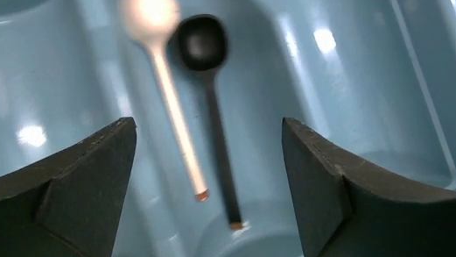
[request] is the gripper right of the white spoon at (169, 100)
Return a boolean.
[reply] True
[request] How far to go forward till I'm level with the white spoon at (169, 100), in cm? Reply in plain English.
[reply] The approach-axis offset between the TCP and the white spoon at (169, 100) is 7.8 cm.
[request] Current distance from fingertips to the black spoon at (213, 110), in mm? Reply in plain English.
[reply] The gap between the jaw tips and the black spoon at (213, 110) is about 120 mm.
